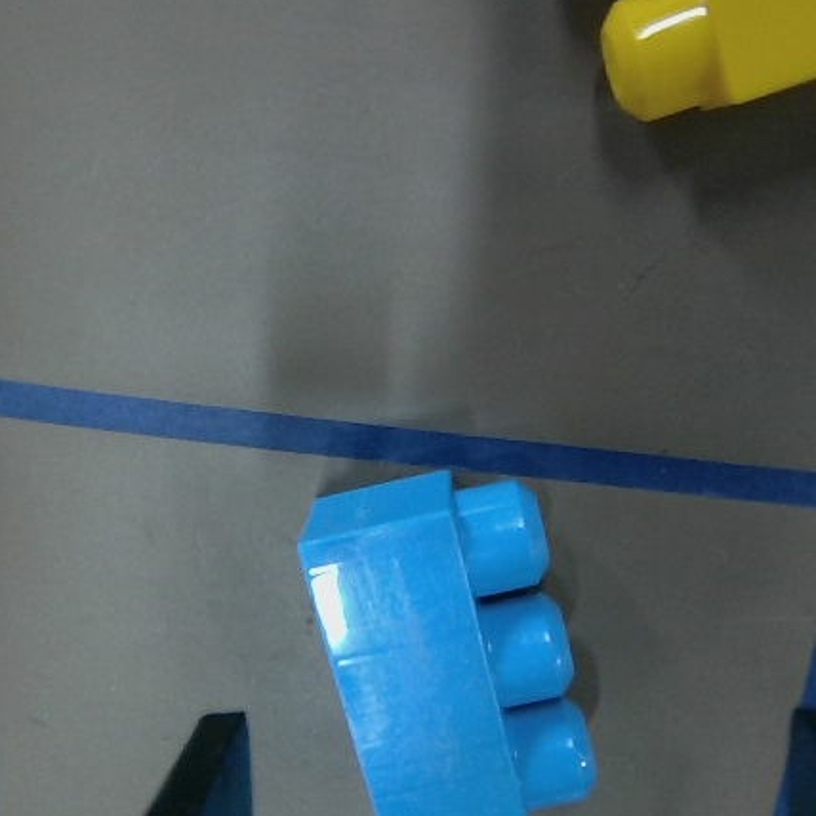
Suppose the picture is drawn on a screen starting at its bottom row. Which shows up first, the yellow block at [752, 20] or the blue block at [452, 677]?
the blue block
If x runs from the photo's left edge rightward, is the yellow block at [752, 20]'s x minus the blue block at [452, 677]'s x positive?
yes
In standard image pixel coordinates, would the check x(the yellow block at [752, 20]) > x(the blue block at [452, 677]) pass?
yes
